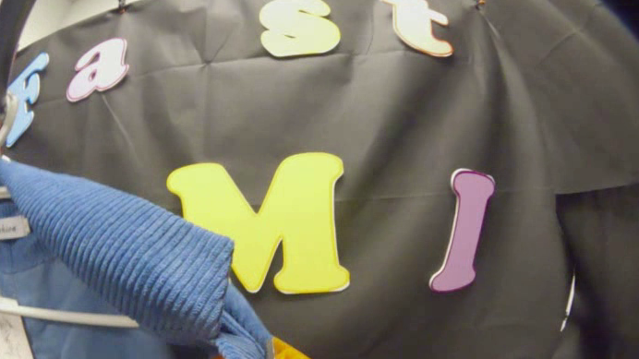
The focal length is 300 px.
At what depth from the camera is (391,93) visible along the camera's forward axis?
2.146 ft

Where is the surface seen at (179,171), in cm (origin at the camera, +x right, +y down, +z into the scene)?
(-27.7, -2.6, 54.8)

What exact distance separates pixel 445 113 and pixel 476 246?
1.145 feet

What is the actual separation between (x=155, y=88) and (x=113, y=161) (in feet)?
0.745

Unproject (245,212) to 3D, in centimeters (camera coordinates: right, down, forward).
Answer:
(-14.0, 7.0, 54.3)

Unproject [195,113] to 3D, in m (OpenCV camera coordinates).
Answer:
(-0.264, -0.174, 0.601)

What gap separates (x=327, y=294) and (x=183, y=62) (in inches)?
27.72

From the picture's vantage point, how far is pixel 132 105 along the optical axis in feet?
1.946

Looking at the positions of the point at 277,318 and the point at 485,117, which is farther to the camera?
the point at 485,117

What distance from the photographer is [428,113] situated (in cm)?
64.8

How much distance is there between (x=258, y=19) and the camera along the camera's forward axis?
2.274 feet

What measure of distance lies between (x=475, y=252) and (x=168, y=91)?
0.821 meters

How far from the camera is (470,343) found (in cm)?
58.2

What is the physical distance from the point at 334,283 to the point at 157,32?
87.3cm

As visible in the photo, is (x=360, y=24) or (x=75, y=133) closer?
(x=75, y=133)

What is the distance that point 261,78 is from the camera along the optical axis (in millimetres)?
644

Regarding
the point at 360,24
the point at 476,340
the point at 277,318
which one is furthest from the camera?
the point at 360,24

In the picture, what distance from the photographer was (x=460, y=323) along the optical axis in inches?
23.12

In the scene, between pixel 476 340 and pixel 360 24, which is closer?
pixel 476 340

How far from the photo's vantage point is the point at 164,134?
0.577 meters

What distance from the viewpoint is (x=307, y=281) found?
53.7 cm

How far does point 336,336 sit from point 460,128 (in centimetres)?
59.1

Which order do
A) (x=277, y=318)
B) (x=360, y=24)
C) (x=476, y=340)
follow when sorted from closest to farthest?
(x=277, y=318)
(x=476, y=340)
(x=360, y=24)
